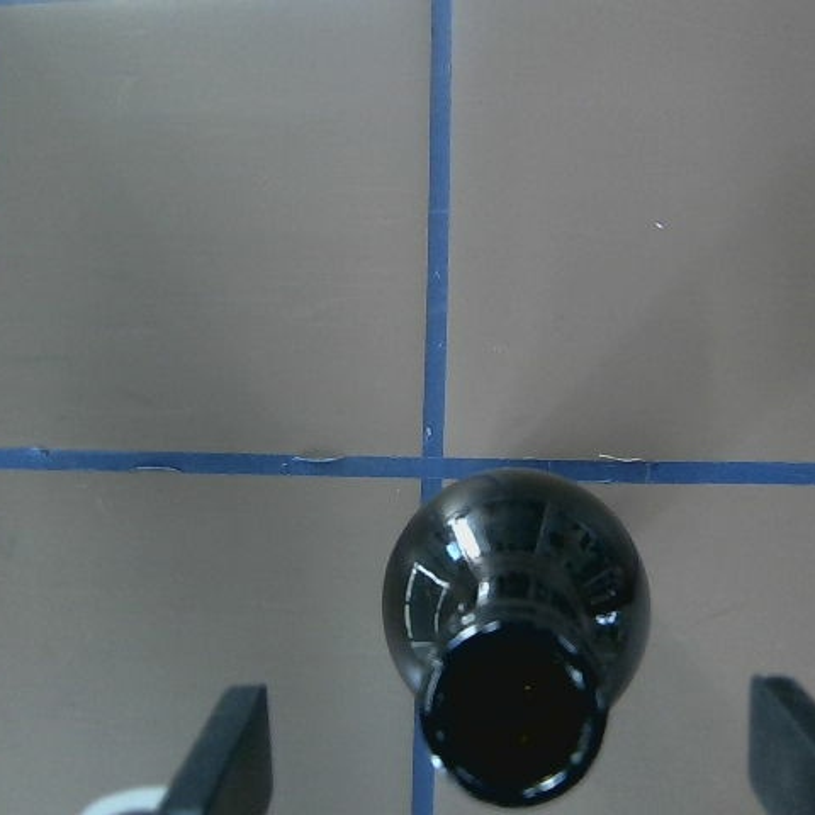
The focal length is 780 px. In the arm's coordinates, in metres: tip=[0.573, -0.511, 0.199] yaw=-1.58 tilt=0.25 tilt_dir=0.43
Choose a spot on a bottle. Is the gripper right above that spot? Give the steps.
Bottle: at (515, 603)
Going straight down, the gripper lands at: (504, 697)
Gap right in the image ≈ 0.003 m
Gap up in the image ≈ 0.017 m
Image right, in the arm's axes = (cos(yaw), sin(yaw)) = (cos(-1.58), sin(-1.58)) = (-0.009, -1.000)
Image up, in the arm's axes = (-sin(yaw), cos(yaw)) = (1.000, -0.009)
Move = gap right × image right + gap up × image up = 0.003 × (-0.009, -1.000) + 0.017 × (1.000, -0.009) = (0.017, -0.003) m
Goal = tip + move = (0.573, -0.511) + (0.017, -0.003) = (0.590, -0.514) m
Distance to move = √(0.017² + (-0.003)²) = 0.017 m
Lined up (within 0.02 m)? 0.017 < 0.02, so yes
